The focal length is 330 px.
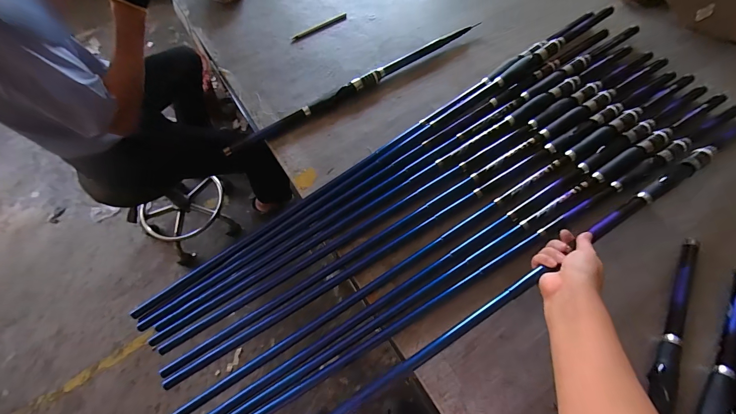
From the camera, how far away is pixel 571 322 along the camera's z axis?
1.181 ft

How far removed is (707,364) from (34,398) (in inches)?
69.86

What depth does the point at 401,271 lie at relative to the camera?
524 mm

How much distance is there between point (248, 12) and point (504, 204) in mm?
734

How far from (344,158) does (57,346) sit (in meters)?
1.379

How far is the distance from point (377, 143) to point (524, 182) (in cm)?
26.8

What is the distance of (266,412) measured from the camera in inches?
17.92

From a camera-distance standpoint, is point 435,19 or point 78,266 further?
point 78,266

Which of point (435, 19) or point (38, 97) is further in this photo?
point (435, 19)

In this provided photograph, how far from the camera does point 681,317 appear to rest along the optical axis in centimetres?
47.5

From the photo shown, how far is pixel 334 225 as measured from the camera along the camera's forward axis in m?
0.568

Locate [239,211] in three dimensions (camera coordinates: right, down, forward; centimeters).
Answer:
(-55.8, 1.9, 144.0)

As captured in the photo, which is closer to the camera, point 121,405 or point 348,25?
point 348,25

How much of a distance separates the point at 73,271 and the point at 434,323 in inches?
58.72

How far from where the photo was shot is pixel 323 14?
809mm

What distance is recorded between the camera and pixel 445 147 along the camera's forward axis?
1.967ft

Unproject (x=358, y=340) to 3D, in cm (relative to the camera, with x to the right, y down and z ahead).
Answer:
(-1.4, 19.5, 48.7)

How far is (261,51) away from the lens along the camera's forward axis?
0.731m

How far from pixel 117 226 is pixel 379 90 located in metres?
1.343

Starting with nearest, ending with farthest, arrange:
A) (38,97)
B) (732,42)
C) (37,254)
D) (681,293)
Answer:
1. (681,293)
2. (38,97)
3. (732,42)
4. (37,254)

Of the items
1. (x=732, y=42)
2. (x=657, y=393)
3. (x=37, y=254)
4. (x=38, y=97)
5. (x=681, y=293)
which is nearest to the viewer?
(x=657, y=393)

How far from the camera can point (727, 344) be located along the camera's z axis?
45.9 centimetres

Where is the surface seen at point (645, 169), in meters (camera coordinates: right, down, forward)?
(0.481, -0.065, 0.575)
